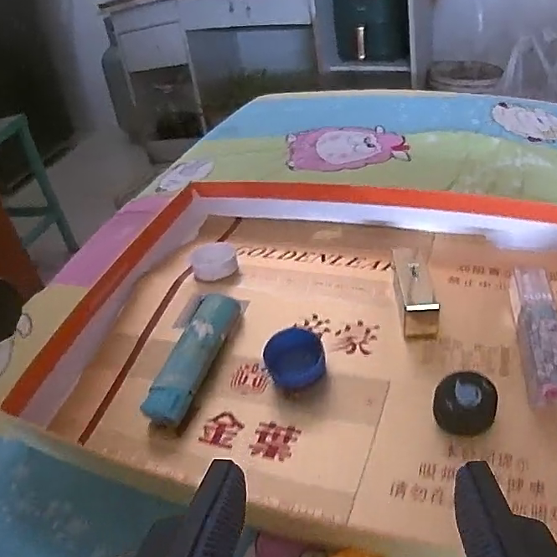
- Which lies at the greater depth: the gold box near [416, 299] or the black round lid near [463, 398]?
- the gold box
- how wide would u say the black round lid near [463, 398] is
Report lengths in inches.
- 1.1 inches
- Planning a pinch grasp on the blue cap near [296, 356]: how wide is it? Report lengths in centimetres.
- 3.0 centimetres
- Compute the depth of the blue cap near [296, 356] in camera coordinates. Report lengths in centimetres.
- 25.4 centimetres
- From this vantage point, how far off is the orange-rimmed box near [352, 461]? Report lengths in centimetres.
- 22.6 centimetres
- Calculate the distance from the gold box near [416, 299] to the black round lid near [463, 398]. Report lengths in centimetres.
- 6.1 centimetres
